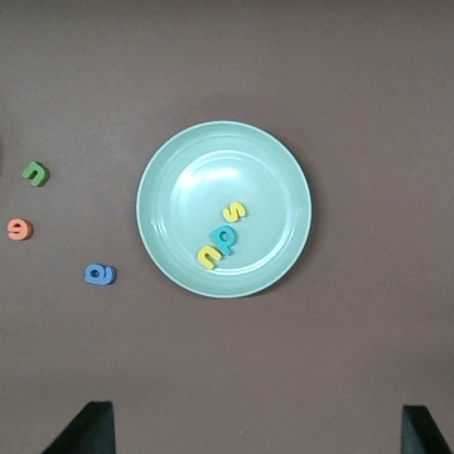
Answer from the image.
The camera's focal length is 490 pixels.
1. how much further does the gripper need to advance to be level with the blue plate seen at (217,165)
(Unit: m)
Roughly 0.416 m ahead of the tips.
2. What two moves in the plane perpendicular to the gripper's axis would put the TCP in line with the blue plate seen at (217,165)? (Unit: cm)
It's 7.4 cm to the left and 9.6 cm up.
